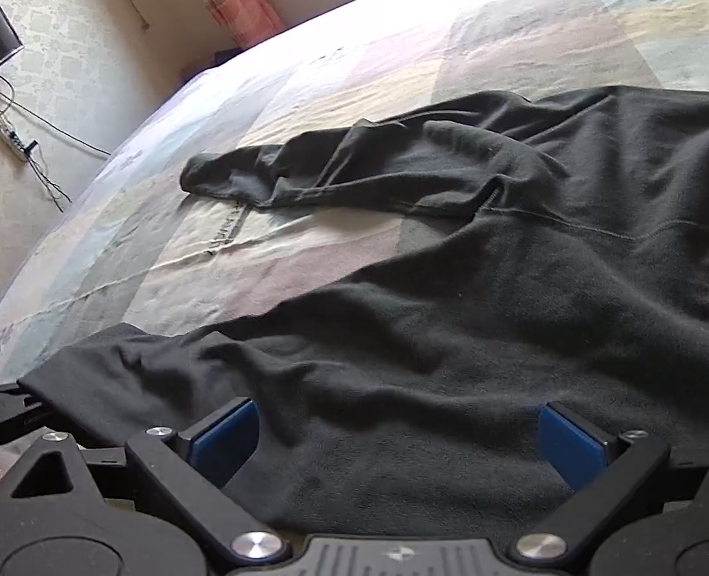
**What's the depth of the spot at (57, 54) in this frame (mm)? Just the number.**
1794

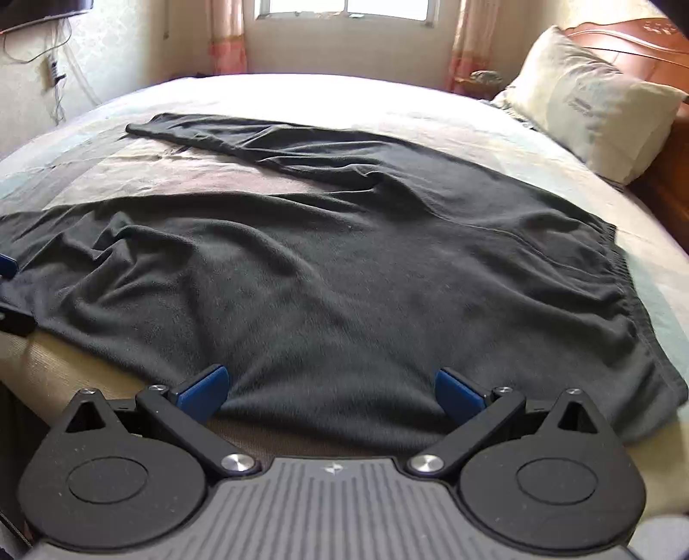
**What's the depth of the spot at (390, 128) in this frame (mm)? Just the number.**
474

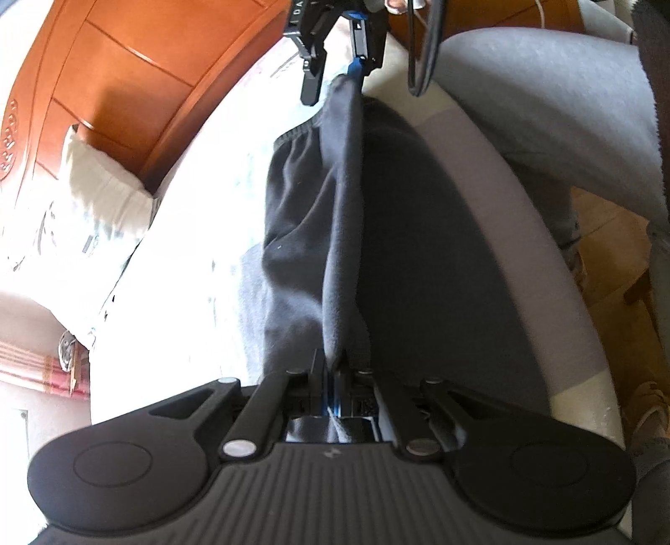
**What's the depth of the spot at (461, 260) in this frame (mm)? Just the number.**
166

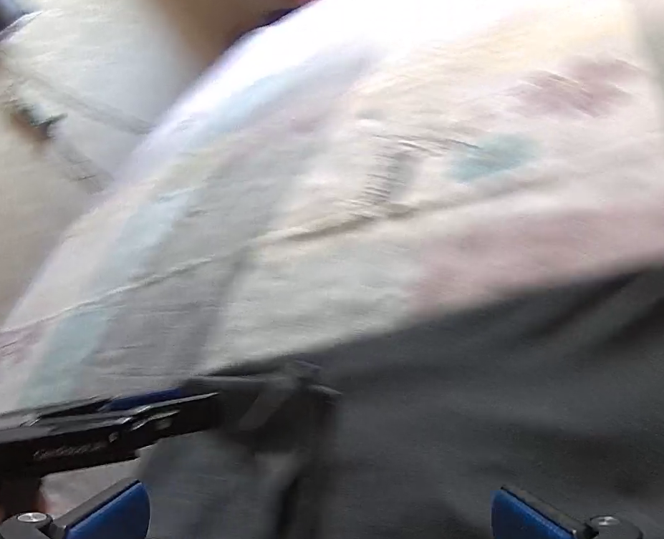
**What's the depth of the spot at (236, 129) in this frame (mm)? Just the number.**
817

